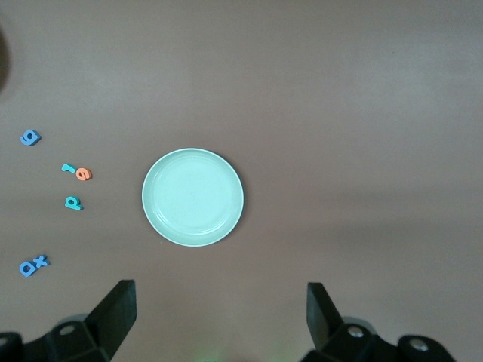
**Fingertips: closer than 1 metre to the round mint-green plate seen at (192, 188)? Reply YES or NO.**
YES

